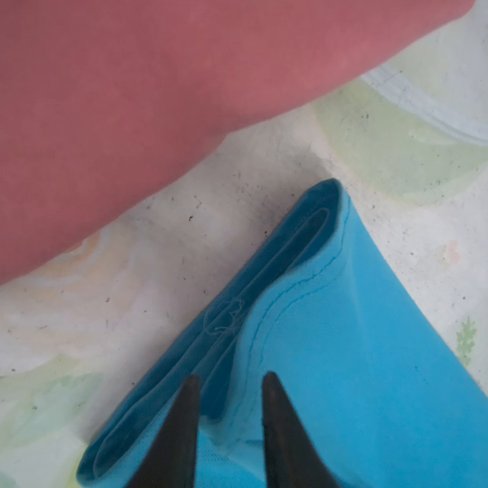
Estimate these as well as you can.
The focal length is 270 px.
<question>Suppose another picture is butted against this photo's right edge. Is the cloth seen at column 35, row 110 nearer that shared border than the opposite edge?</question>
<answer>no</answer>
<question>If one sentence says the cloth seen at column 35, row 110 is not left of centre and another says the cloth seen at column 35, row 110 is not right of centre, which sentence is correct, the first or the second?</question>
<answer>the second</answer>
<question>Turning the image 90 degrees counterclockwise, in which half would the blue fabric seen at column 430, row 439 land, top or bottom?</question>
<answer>top</answer>
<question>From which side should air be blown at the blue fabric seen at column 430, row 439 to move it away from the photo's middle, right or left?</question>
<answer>left</answer>
